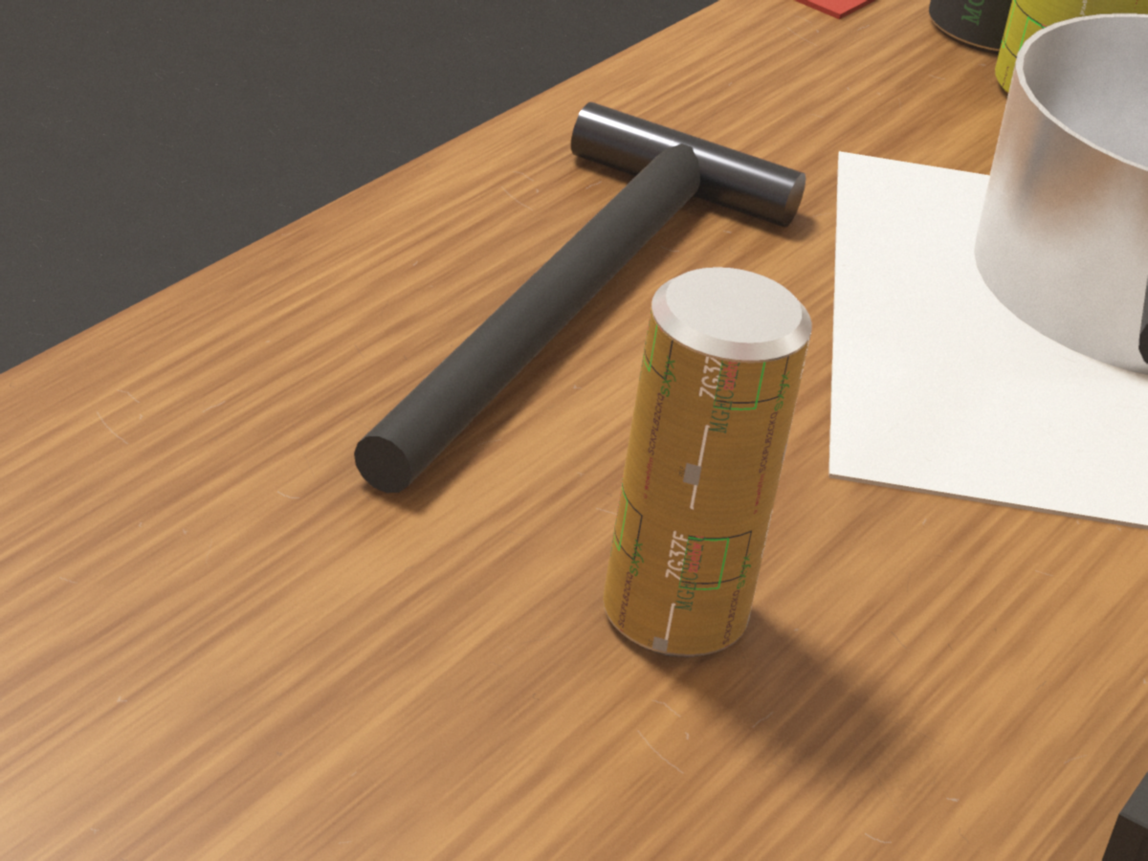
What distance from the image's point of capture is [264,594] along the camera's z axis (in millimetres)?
789

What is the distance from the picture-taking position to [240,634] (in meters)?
0.770

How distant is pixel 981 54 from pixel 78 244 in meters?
1.393

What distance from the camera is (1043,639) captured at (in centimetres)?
82.0

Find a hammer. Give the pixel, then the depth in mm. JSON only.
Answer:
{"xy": [573, 276], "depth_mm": 941}

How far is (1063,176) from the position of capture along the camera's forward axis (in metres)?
0.951

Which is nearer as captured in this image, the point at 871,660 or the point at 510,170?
the point at 871,660

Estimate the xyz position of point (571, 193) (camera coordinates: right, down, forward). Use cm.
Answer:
(-0.1, -11.1, 104.5)

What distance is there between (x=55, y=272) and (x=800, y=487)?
5.282 ft

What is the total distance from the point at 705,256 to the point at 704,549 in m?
0.285

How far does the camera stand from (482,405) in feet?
2.876

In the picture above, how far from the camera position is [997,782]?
756 millimetres

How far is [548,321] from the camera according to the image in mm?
918

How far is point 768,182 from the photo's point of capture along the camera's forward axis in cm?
102.9

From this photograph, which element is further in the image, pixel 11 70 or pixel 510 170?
pixel 11 70

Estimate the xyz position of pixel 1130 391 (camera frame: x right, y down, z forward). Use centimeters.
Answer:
(23.9, -1.7, 96.0)

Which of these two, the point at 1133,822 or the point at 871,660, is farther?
the point at 871,660

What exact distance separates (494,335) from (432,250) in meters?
0.109
